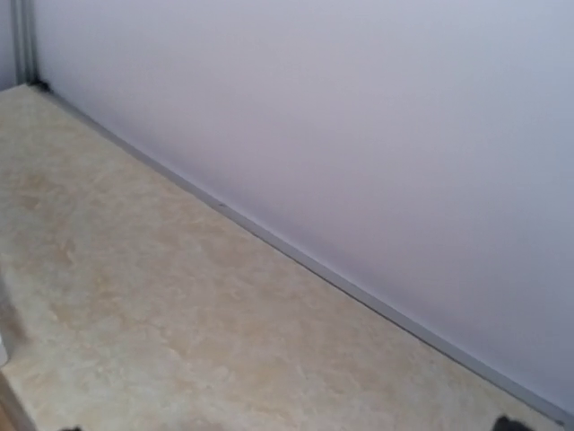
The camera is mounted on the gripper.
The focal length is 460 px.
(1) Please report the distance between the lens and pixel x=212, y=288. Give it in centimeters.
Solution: 56.9 cm
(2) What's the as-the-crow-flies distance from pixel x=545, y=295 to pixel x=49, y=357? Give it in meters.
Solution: 0.565 m
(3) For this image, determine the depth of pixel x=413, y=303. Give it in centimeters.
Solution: 60.7 cm
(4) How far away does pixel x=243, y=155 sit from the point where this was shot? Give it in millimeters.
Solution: 660 mm
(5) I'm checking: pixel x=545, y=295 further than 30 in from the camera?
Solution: no
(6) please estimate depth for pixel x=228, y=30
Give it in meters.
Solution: 0.576 m
